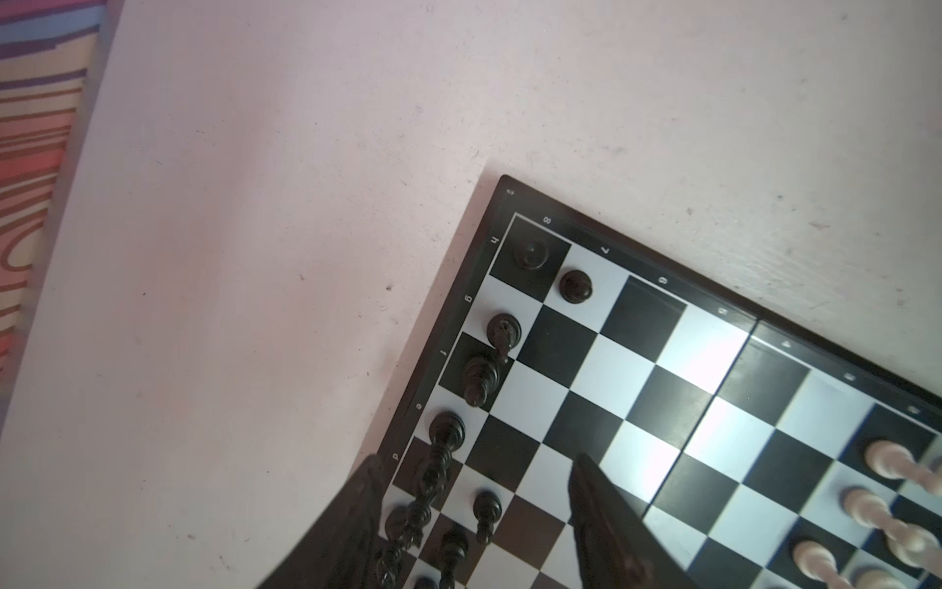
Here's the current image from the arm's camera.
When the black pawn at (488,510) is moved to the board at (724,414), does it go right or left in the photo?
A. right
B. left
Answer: A
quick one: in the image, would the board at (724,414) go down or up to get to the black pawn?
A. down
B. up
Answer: A
